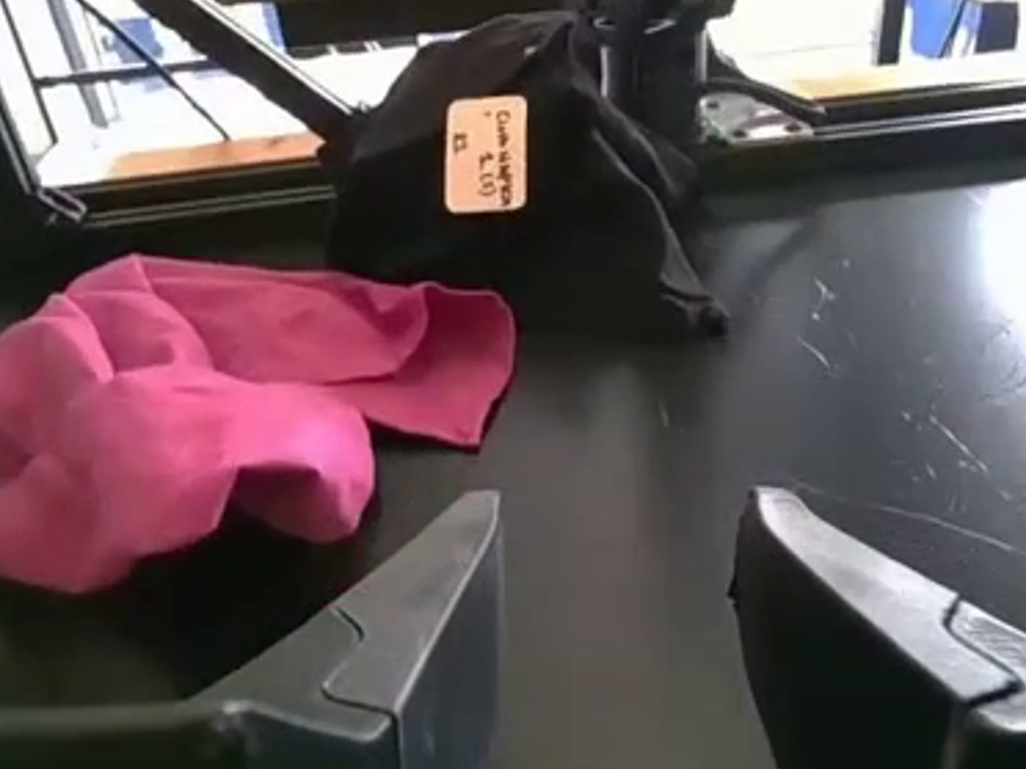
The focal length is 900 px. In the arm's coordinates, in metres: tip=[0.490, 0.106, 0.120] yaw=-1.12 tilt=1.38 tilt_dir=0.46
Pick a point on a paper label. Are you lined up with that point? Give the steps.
Paper label: pixel (486, 152)
Spot straight below the gripper: below the picture
Gap right in the picture ≈ -0.038 m
Gap up in the picture ≈ 0.292 m
Picture right, in the arm's axes = (cos(yaw), sin(yaw)) = (cos(-1.12), sin(-1.12)) = (0.436, -0.900)
Picture up, in the arm's axes = (-sin(yaw), cos(yaw)) = (0.900, 0.436)
Move = gap right × picture right + gap up × picture up = -0.038 × (0.436, -0.900) + 0.292 × (0.900, 0.436) = (0.246, 0.162) m
Goal = tip + move = (0.490, 0.106) + (0.246, 0.162) = (0.736, 0.268) m
Distance to move = √(0.246² + 0.162²) = 0.295 m
Lined up (within 0.02 m)? 0.295 ≥ 0.02, so no
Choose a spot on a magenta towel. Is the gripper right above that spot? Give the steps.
Magenta towel: pixel (199, 401)
Spot straight below the gripper: below the picture
Gap right in the picture ≈ -0.119 m
Gap up in the picture ≈ 0.140 m
Picture right, in the arm's axes = (cos(yaw), sin(yaw)) = (cos(-1.12), sin(-1.12)) = (0.436, -0.900)
Picture up, in the arm's axes = (-sin(yaw), cos(yaw)) = (0.900, 0.436)
Move = gap right × picture right + gap up × picture up = -0.119 × (0.436, -0.900) + 0.140 × (0.900, 0.436) = (0.074, 0.168) m
Goal = tip + move = (0.490, 0.106) + (0.074, 0.168) = (0.564, 0.274) m
Distance to move = √(0.074² + 0.168²) = 0.184 m
Lined up (within 0.02 m)? 0.184 ≥ 0.02, so no
